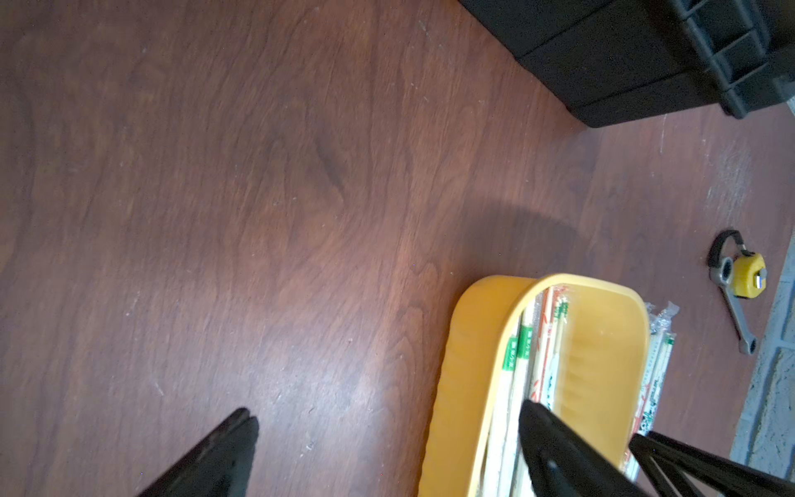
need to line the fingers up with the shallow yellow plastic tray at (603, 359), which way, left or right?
right
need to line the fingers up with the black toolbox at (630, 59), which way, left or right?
right
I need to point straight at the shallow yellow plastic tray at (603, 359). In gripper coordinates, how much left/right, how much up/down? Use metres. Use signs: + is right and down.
0.195, 0.111
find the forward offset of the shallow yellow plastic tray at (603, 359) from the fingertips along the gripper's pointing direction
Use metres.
0.125
